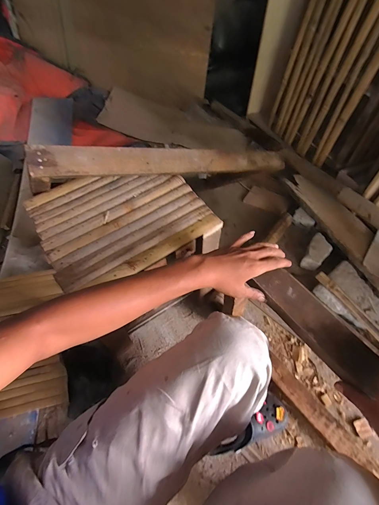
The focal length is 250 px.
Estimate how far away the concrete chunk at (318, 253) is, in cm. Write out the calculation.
Edge pixels: (322, 234), (303, 268)
Physical span ≈ 15.3 cm
Span in pixels = sqrt((322 - 303)^2 + (268 - 234)^2) = 39 px
Depth = focal length * physical span / span in pixels = 250 * 15.3 / 39 = 98.1 cm
